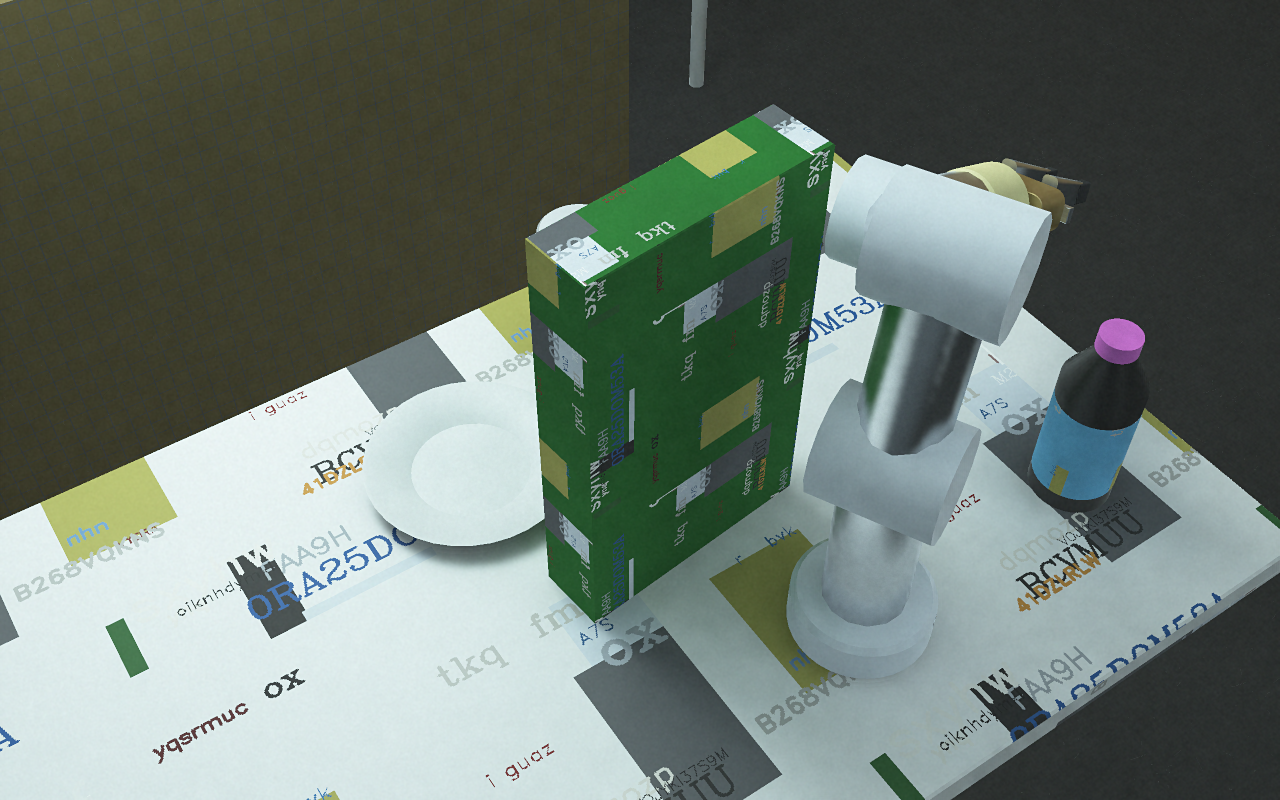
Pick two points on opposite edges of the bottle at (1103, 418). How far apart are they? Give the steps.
True size ≈ 5.9 cm
Opposite edges: (1050, 400), (1135, 429)
Apparent size = √((1135 - 1050)² + (429 - 400)²) = 90 px
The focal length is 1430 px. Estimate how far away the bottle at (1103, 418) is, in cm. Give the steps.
Distance = focal length × true size / apparent size = 1430 × 5.9 / 90 = 93.7 cm
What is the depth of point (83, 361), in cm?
144.2
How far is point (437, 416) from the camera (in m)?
1.09
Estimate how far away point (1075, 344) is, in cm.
228.0
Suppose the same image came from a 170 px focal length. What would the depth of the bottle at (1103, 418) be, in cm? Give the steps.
Distance = focal length × true size / apparent size = 170 × 5.9 / 90 = 11.1 cm
